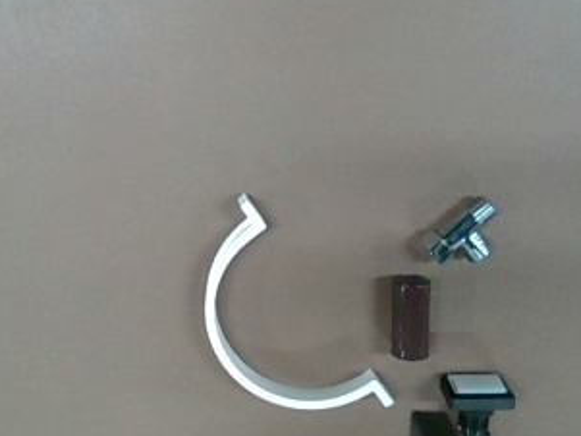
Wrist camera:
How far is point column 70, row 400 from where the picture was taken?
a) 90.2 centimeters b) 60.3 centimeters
b
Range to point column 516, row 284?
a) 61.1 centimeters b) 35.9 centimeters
a
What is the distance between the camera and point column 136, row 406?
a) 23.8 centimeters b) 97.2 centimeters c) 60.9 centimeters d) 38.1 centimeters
c
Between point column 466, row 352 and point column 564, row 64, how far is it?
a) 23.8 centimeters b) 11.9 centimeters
a
